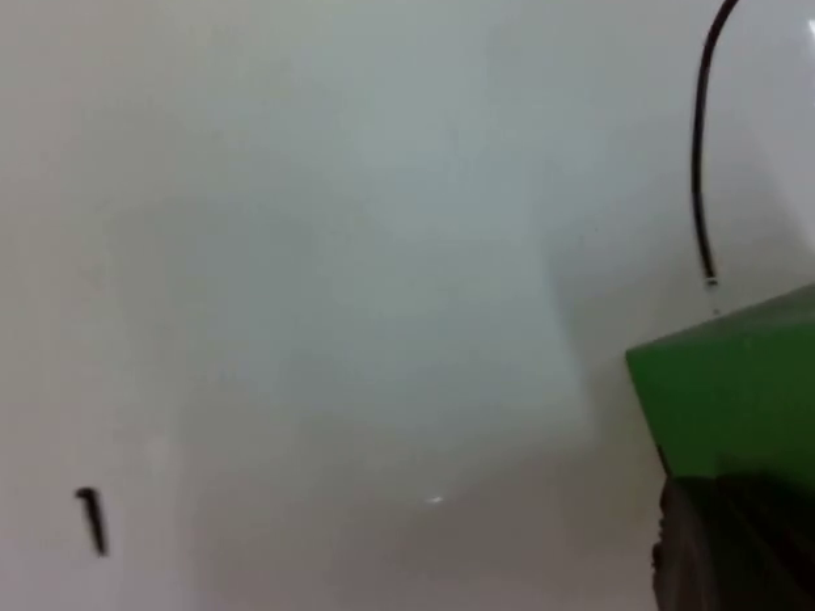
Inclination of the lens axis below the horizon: 73 deg
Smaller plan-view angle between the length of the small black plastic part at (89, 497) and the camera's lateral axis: 69 deg
